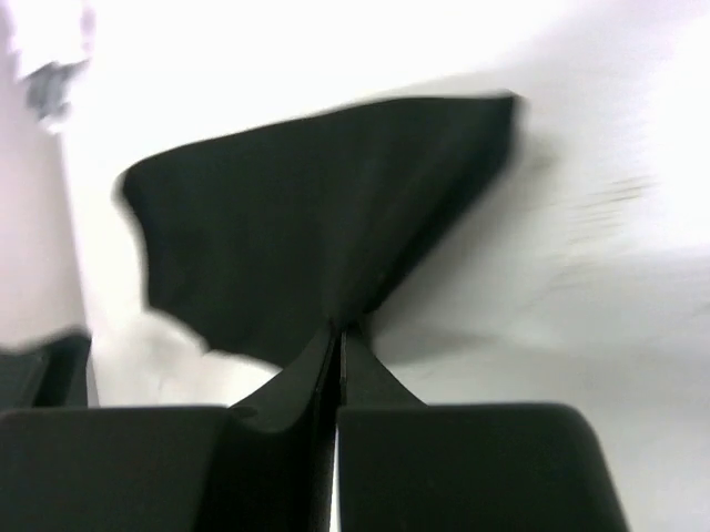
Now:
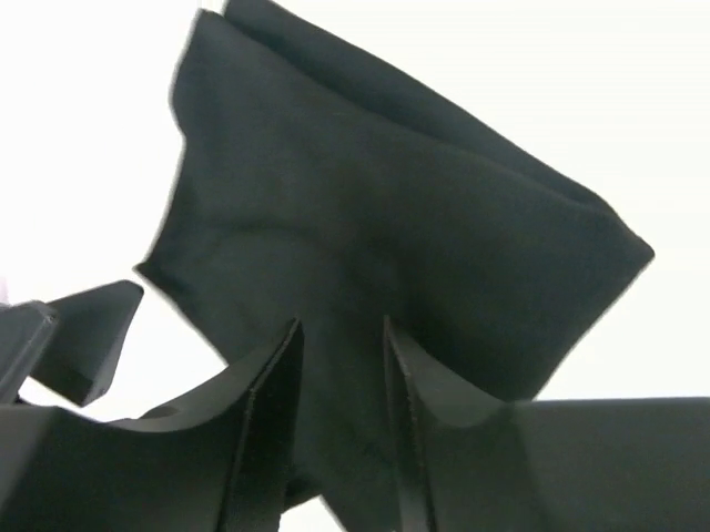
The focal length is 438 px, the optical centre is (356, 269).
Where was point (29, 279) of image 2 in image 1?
[108, 356]
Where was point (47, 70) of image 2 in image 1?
[102, 218]
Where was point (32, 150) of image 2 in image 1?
[101, 268]
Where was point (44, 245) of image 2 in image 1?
[112, 325]
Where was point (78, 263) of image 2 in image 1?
[128, 324]
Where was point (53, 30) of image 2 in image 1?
[103, 195]
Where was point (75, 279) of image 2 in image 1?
[128, 336]
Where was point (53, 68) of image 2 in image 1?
[105, 215]
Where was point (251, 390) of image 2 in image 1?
on the gripper
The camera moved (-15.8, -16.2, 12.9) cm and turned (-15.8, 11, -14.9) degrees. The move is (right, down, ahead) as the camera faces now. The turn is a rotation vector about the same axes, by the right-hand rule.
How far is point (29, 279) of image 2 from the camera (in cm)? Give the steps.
Match in image 1: (108, 356)
Lens distortion: small
With the camera's turn undone = (108, 356) rotated by (15.8, -11, 14.9) degrees = (-19, 150)
Disparity in y = 150 - 279 = -129 px
Pixels from centre = 150 - 269 = -119 px
Depth = (focal length * move down - pixels from centre * move ahead) / disparity = (438 * (-16.2) - (-119) * 12.9) / (-129) = (-7095.6 - (-1535.1)) / (-129) = -5560.5 / (-129) = 43.1 cm
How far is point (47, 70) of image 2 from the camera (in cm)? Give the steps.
Match in image 1: (102, 218)
Lens distortion: small
With the camera's turn undone = (102, 218) rotated by (15.8, -11, 14.9) degrees = (-16, -27)
Disparity in y = -27 - 70 = -97 px
Pixels from centre = -27 - 269 = -296 px
Depth = (focal length * move down - pixels from centre * move ahead) / disparity = (438 * (-16.2) - (-296) * 12.9) / (-97) = (-7095.6 - (-3818.4)) / (-97) = -3277.2 / (-97) = 33.8 cm
